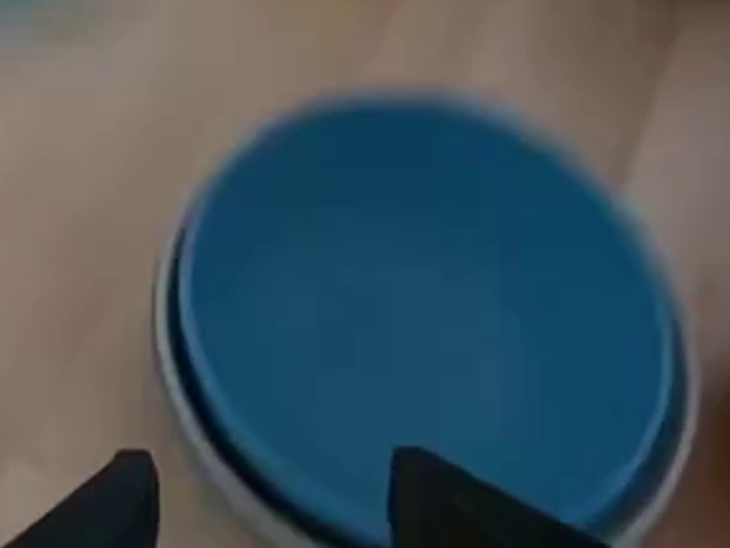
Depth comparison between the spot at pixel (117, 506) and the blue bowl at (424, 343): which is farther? the blue bowl at (424, 343)
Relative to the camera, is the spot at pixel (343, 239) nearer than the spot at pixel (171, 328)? no
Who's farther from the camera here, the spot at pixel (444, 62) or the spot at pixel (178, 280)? the spot at pixel (444, 62)
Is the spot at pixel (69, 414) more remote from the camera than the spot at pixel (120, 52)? no
